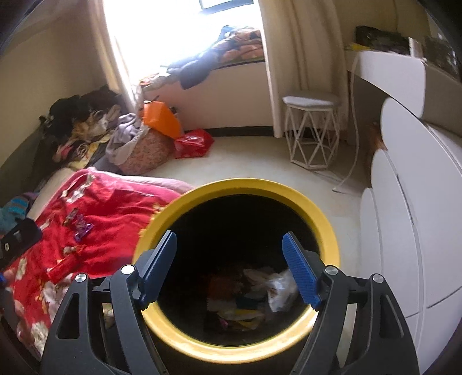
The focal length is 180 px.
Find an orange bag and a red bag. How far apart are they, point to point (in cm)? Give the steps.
Orange bag: at (159, 117), depth ≈ 135.7 cm
Red bag: at (196, 142), depth ≈ 145.4 cm
Gap in the image plane ≈ 39.1 cm
Depth gap = 145.4 − 135.7 = 9.7 cm
Straight-line distance = √(gap in the image plane² + depth gap²) = √(39.1² + 9.7²) = 40.3 cm
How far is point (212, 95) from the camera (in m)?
1.354
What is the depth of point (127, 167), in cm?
138.5
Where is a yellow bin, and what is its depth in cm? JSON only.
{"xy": [236, 220], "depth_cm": 31.7}
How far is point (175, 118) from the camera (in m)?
1.473
